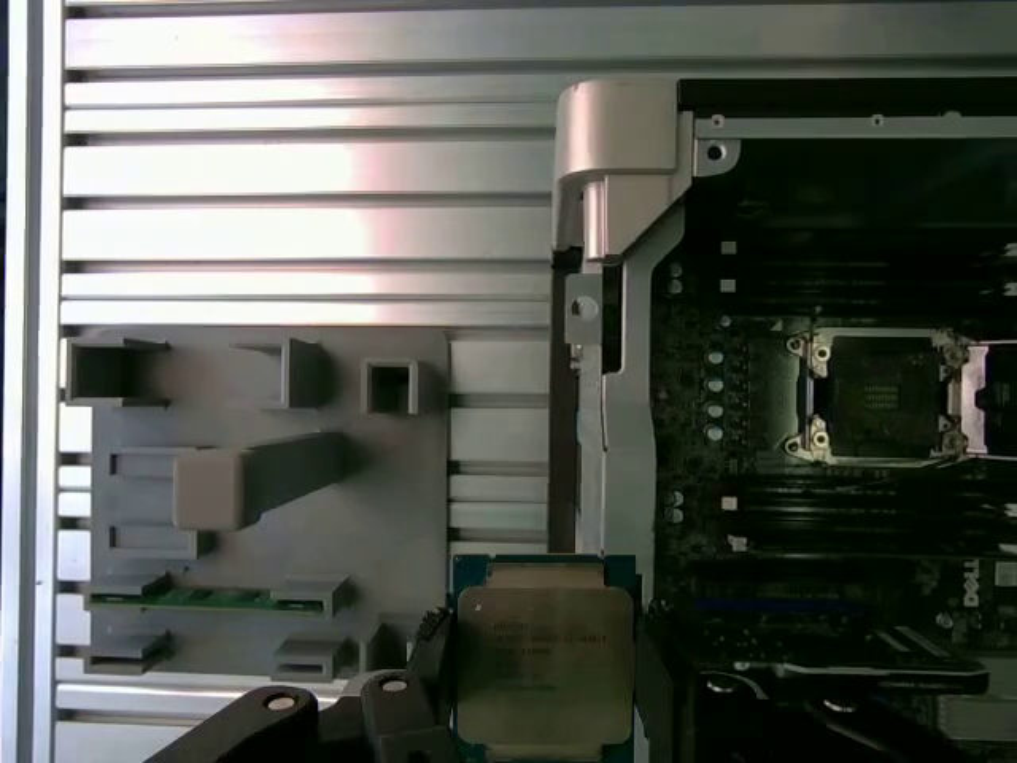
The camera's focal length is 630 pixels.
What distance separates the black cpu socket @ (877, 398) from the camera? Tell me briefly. 340 mm.
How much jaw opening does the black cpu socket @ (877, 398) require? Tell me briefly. Somewhere near 65 mm.
